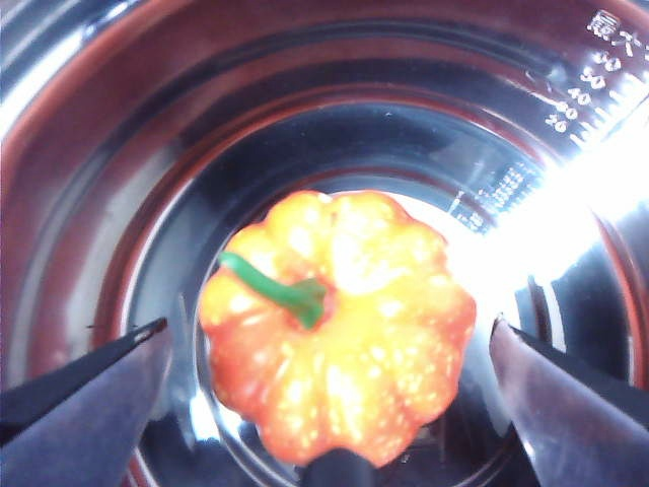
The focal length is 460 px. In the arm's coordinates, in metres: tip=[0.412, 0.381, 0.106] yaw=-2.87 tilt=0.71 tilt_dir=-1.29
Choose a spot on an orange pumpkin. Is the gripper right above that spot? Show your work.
Orange pumpkin: pixel (340, 325)
Spot straight below the gripper: (332, 330)
Error right in the picture ~ 0.002 m
Error up in the picture ~ -0.001 m
Picture right, in the arm's axes = (cos(yaw), sin(yaw)) = (cos(-2.87), sin(-2.87)) = (-0.963, -0.268)
Picture up, in the arm's axes = (-sin(yaw), cos(yaw)) = (0.268, -0.963)
Move = error right * picture right + error up * picture up = 0.002 * (-0.963, -0.268) + (-0.001) * (0.268, -0.963) = (-0.002, 0.000) m
Goal = tip + move = (0.412, 0.381) + (-0.002, 0.000) = (0.410, 0.381) m
Length of the move = sqrt((-0.002)**2 + 0.000**2) = 0.002 m
Lined up (within 0.02 m)? 0.002 < 0.02, so yes
